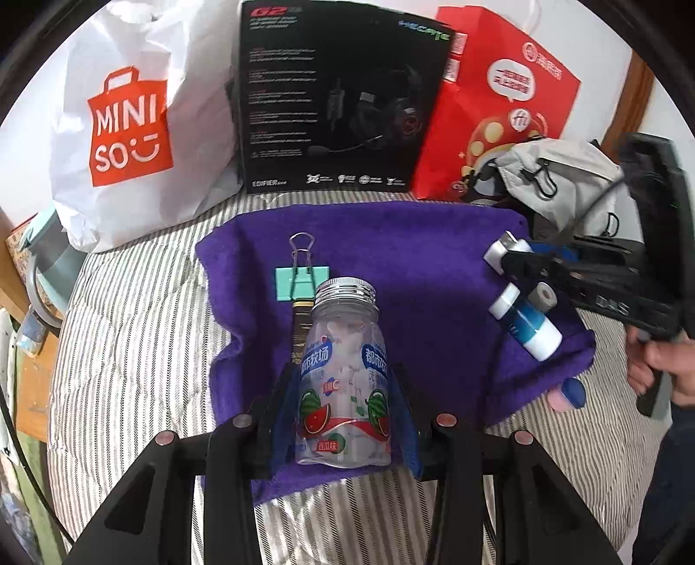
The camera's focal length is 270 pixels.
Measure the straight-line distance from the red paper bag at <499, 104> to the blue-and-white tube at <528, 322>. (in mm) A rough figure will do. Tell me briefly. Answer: 246 mm
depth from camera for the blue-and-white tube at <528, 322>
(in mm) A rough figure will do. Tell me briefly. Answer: 194 mm.
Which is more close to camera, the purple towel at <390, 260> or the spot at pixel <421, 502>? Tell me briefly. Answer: Going with the spot at pixel <421, 502>.
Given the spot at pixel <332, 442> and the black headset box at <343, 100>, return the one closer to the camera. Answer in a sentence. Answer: The spot at pixel <332, 442> is in front.
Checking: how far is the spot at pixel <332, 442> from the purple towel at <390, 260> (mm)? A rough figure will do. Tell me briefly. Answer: 195 mm
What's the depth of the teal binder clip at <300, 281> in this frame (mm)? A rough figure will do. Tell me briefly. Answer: Maybe 207 mm.
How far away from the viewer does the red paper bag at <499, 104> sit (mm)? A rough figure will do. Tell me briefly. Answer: Estimated at 203 mm.
